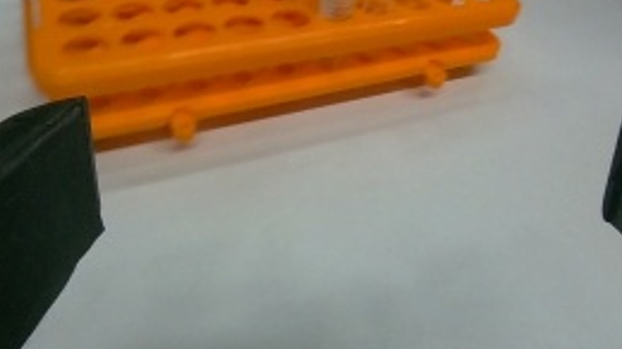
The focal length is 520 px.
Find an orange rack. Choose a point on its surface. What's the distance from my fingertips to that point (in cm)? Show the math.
Where the fingertips would meet: pixel (345, 133), depth ≈ 11.4 cm
Orange rack: pixel (180, 32), depth ≈ 23.2 cm
Forward = object depth - fingertip depth = 23.2 - 11.4 = 11.8 cm
Right of the fingertips ≈ -6.4 cm
Down from the fingertips ≈ -3.7 cm
Straight-line distance = sqrt(forward^2 + right^2 + down^2) = sqrt(11.8^2 + (-6.4)^2 + (-3.7)^2) = 13.9 cm
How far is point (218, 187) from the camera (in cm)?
22.5
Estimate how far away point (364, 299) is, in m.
0.192
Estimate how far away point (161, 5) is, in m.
0.240
